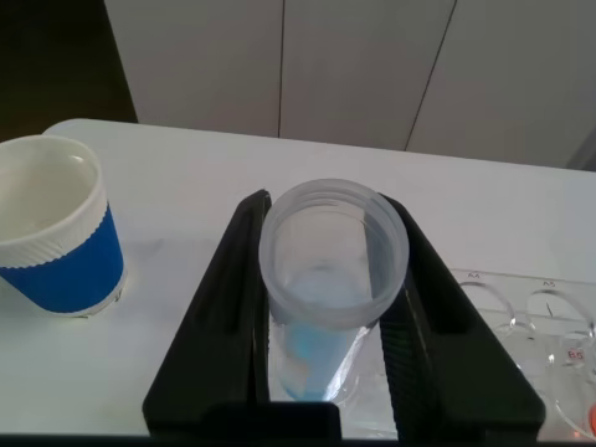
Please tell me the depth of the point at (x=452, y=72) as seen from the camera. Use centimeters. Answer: 101.1 centimetres
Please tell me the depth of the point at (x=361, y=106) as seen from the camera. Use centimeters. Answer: 114.8 centimetres
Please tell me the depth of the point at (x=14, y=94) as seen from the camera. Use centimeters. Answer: 166.5 centimetres
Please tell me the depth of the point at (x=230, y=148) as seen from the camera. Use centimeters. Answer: 35.2 centimetres
